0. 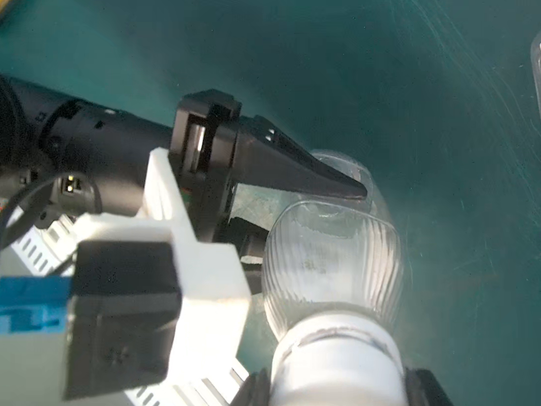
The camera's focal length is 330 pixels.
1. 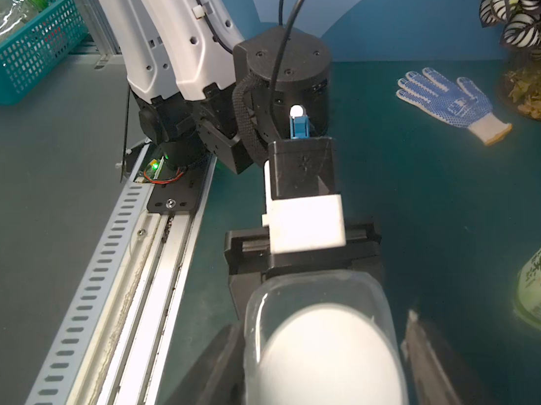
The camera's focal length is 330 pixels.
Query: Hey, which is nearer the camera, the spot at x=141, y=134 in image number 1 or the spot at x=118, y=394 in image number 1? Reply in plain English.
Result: From the camera's viewpoint, the closer of the spot at x=141, y=134 in image number 1 and the spot at x=118, y=394 in image number 1 is the spot at x=118, y=394 in image number 1.
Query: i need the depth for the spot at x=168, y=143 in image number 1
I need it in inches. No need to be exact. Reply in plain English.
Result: The distance from the camera to the spot at x=168, y=143 in image number 1 is 20 in.
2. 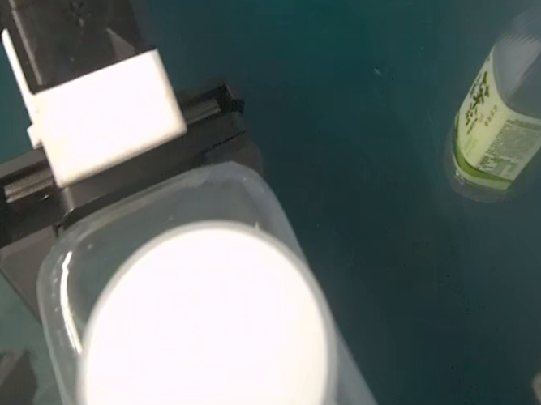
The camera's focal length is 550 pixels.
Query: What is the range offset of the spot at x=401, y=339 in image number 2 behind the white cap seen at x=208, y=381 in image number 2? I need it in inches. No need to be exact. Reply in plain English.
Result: The depth of the spot at x=401, y=339 in image number 2 minus the depth of the white cap seen at x=208, y=381 in image number 2 comes out to 12 in.
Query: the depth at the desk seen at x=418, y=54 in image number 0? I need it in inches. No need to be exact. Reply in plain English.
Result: In camera coordinates, the desk seen at x=418, y=54 in image number 0 has a depth of 12 in.
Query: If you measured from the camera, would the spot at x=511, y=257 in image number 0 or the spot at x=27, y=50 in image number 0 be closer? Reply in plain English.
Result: Looking at the spot at x=511, y=257 in image number 0 and the spot at x=27, y=50 in image number 0, what sits nearer the lens is the spot at x=511, y=257 in image number 0.
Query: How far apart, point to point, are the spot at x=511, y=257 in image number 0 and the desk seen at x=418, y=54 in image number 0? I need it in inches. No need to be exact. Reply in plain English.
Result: From the spot at x=511, y=257 in image number 0 to the desk seen at x=418, y=54 in image number 0 it is 8 in.
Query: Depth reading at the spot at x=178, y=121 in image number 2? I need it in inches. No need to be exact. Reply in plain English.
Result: The spot at x=178, y=121 in image number 2 sits 5 in from the camera.
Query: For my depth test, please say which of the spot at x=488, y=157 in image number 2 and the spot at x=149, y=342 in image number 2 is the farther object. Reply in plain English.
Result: For the spot at x=488, y=157 in image number 2 versus the spot at x=149, y=342 in image number 2, the deeper object is the spot at x=488, y=157 in image number 2.
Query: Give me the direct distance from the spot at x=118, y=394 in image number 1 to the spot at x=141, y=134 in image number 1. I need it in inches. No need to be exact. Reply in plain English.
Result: The estimated distance from the spot at x=141, y=134 in image number 1 to the spot at x=118, y=394 in image number 1 is 15 in.
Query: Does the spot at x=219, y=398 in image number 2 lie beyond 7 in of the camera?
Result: no
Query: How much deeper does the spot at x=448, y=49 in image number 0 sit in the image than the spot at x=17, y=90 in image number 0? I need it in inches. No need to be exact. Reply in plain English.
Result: Along the optical axis, the spot at x=448, y=49 in image number 0 lies beyond the spot at x=17, y=90 in image number 0 by 4 in.
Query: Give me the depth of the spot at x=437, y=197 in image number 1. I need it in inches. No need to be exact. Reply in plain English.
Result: The z-distance from the camera to the spot at x=437, y=197 in image number 1 is 19 in.
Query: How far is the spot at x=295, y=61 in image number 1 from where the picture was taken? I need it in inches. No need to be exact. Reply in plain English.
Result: The spot at x=295, y=61 in image number 1 appears at a camera distance of 9 in.
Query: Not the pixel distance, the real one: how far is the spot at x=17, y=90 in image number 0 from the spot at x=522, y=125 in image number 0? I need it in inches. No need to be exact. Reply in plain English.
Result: The estimated distance from the spot at x=522, y=125 in image number 0 to the spot at x=17, y=90 in image number 0 is 14 in.
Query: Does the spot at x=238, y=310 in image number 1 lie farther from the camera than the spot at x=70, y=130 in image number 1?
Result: no
